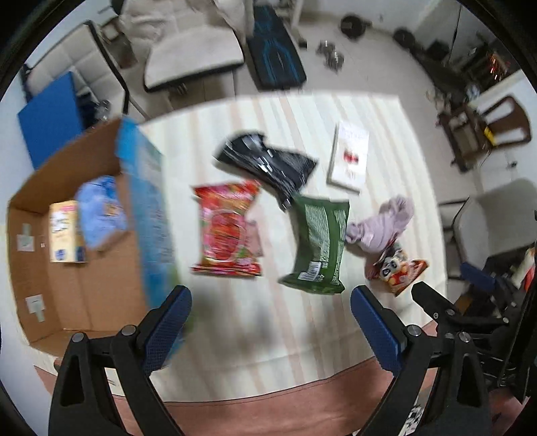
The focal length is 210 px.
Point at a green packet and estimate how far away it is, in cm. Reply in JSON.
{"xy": [319, 241], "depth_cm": 23.5}
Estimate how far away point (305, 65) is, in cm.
109.7
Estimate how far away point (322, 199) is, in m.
0.257
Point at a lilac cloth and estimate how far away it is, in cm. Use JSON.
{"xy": [386, 225], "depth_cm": 24.4}
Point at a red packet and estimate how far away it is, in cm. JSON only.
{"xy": [228, 228], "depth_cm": 23.3}
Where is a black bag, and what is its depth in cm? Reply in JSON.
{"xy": [269, 164], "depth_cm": 24.8}
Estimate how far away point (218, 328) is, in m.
0.252
